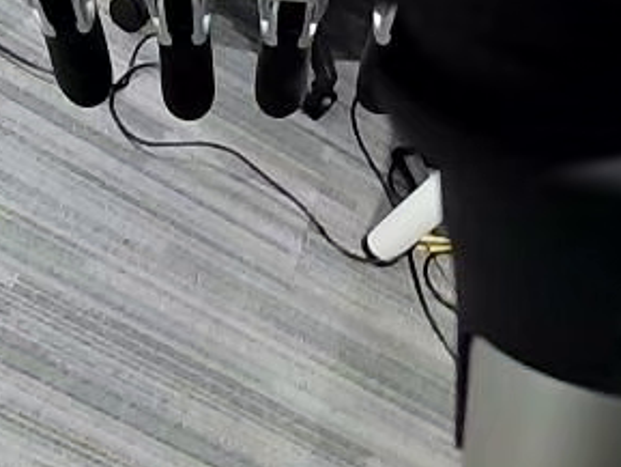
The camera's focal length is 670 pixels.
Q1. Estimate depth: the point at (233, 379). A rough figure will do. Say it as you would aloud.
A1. Seventy-four centimetres

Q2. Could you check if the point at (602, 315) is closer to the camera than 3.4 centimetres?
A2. No

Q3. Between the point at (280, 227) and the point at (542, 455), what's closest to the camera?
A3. The point at (542, 455)

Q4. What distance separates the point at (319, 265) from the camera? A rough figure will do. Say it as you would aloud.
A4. Eighty-eight centimetres

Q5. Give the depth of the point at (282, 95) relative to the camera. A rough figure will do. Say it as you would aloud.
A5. Seventeen centimetres

